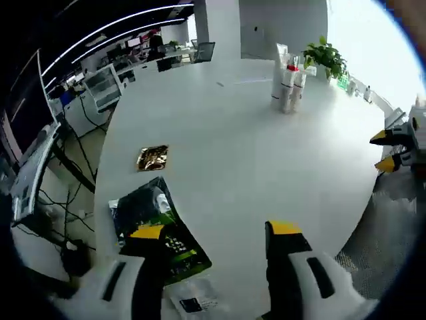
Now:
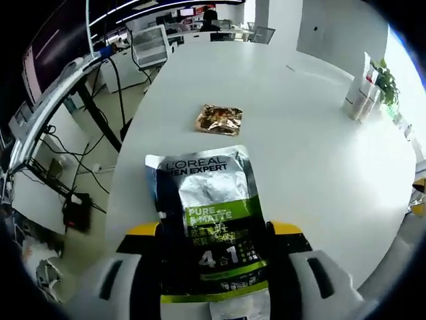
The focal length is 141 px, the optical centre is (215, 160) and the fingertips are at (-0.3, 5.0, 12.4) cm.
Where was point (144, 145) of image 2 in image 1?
[108, 190]
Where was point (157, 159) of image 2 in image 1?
[115, 202]
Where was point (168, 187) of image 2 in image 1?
[125, 218]
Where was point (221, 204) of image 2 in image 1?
[154, 218]
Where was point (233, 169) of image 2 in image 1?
[157, 194]
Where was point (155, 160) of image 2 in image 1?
[114, 203]
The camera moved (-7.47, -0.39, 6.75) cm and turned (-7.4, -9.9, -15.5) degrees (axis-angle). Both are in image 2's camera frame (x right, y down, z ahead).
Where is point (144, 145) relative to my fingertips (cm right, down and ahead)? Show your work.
In image 1: (108, 190)
Lens distortion: too large to triangulate
Depth by eye ≈ 17.9 cm
Right of the camera ≈ -9.9 cm
Down from the camera ≈ -2.1 cm
From the fingertips = (right, down, depth) - fingertips = (-9.9, -2.1, 17.9) - (-0.3, 5.0, 12.4) = (-9.6, -7.1, 5.5) cm
Between the fingers? no
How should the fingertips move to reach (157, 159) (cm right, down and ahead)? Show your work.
In image 1: (115, 202)
Lens distortion: too large to triangulate
Depth by eye ≈ 16.2 cm
Right of the camera ≈ -7.1 cm
Down from the camera ≈ -0.1 cm
From the fingertips = (right, down, depth) - fingertips = (-7.1, -0.1, 16.2) - (-0.3, 5.0, 12.4) = (-6.8, -5.1, 3.8) cm
Between the fingers? no
